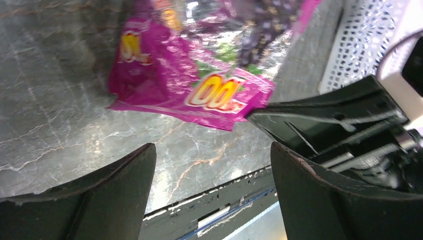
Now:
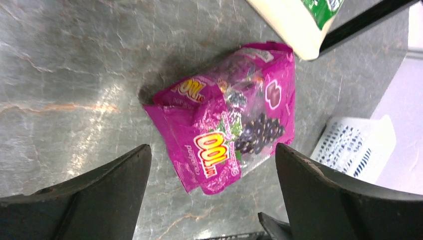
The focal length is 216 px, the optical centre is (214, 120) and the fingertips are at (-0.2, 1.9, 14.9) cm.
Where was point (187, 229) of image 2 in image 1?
[203, 177]
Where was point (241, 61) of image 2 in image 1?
out of view
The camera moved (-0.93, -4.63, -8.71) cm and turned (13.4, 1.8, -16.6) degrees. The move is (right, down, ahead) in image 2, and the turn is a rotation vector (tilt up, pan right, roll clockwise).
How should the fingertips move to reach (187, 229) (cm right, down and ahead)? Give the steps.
In image 1: (203, 177)
Lens distortion: small
Corrected for the turn = (203, 177) rotated by (-13.4, -1.8, 16.6) degrees = (170, 228)
Shift in x = 170 - 187 = -17 px
Pixels from centre = 170 - 214 = -44 px
Depth = (focal length * move right - pixels from centre * move ahead) / shift = (216 * (-0.93) - (-44) * (-8.71)) / (-17) = (-200.88 - 383.24) / (-17) = -584.12 / (-17) = 34.4 cm
Right of the camera = (x - centre x) * depth / focal length = (187 - 214) * 34.4 / 216 = -4.3 cm
Down from the camera = (y - centre y) * depth / focal length = (229 - 120) * 34.4 / 216 = 17.4 cm
From the fingertips = (right, down, depth) - fingertips = (-4.3, 17.4, 34.4) - (-0.2, 1.9, 14.9) = (-4.1, 15.5, 19.5) cm
Is that point where the fingertips would close? no
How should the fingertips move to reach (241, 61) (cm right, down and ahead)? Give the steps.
In image 1: out of view, so can't triangulate
Depth ≈ 21.6 cm
Right of the camera = (x - centre x) * depth / focal length = (241 - 214) * 21.6 / 216 = 2.7 cm
Down from the camera = (y - centre y) * depth / focal length = (61 - 120) * 21.6 / 216 = -5.9 cm
From the fingertips = (right, down, depth) - fingertips = (2.7, -5.9, 21.6) - (-0.2, 1.9, 14.9) = (2.9, -7.8, 6.7) cm
Is that point where the fingertips would close? no
